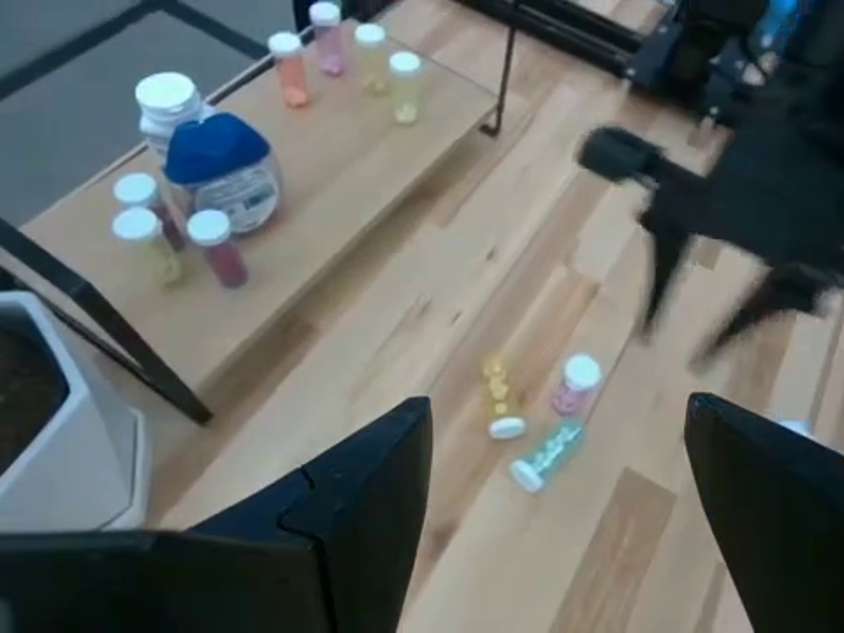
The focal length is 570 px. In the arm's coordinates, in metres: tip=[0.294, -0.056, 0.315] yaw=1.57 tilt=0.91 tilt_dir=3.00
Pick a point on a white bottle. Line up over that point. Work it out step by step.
White bottle: at (171, 102)
Where the gripper would land: (438, 599)
Error right in the picture ≈ -0.217 m
Error up in the picture ≈ 0.304 m
Picture right, in the arm's axes = (cos(yaw), sin(yaw)) = (cos(1.57), sin(1.57)) = (0.001, 1.000)
Picture up, in the arm's axes = (-sin(yaw), cos(yaw)) = (-1.000, 0.001)
Move = error right * picture right + error up * picture up = -0.217 * (0.001, 1.000) + 0.304 * (-1.000, 0.001) = (-0.304, -0.217) m
New position = tip + move = (0.294, -0.056) + (-0.304, -0.217) = (-0.010, -0.273) m
Distance to move = sqrt((-0.304)^2 + (-0.217)^2) = 0.374 m
Lined up already (within 0.02 m)? 0.374 >= 0.02, so no
